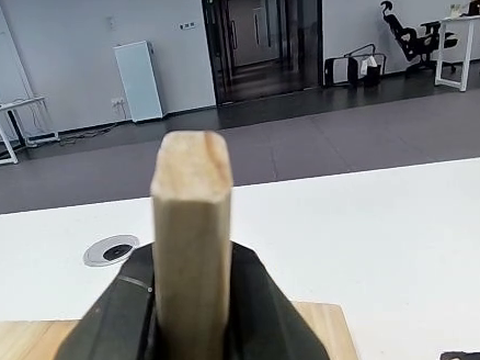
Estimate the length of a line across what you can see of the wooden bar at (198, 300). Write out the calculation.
Actual size ~ 1.3 cm
Opposite edges: (156, 300), (228, 300)
Size in pixels = 228 - 156 = 72 px
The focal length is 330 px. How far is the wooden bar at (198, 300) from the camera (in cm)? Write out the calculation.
Distance from the camera = focal length * actual size / size in pixels = 330 * 1.3 / 72 = 6.0 cm
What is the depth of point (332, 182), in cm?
34.4
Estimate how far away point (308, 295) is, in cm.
20.7
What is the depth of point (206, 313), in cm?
6.1
